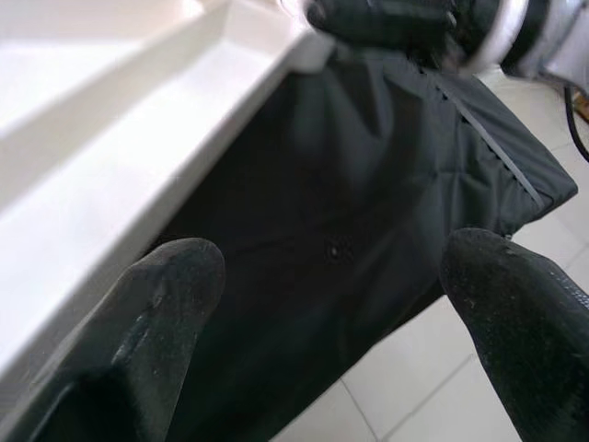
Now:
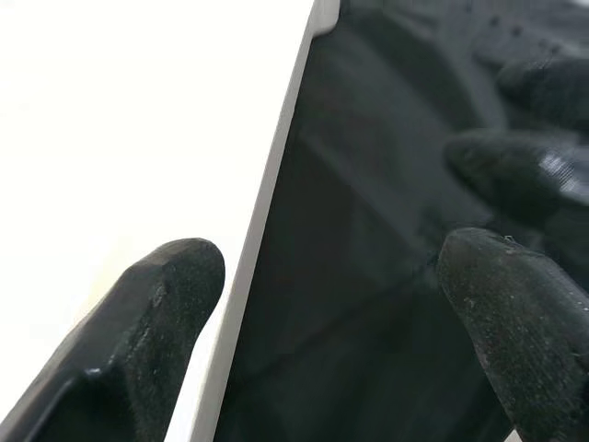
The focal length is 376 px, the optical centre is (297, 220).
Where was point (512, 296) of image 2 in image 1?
on the gripper
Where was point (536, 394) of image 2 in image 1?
on the gripper
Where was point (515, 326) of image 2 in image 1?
on the gripper
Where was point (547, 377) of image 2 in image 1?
on the gripper
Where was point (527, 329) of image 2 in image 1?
on the gripper
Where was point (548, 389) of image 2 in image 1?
on the gripper
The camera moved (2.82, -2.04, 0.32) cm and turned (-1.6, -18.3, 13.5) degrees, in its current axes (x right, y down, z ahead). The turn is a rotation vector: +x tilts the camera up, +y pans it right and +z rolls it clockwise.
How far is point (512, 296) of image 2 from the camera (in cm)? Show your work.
Same point in image 1: it moves with the camera, so can't triangulate
Depth by eye: about 7.1 cm
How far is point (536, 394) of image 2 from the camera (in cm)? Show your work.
Same point in image 1: it moves with the camera, so can't triangulate
Depth by eye: about 6.4 cm
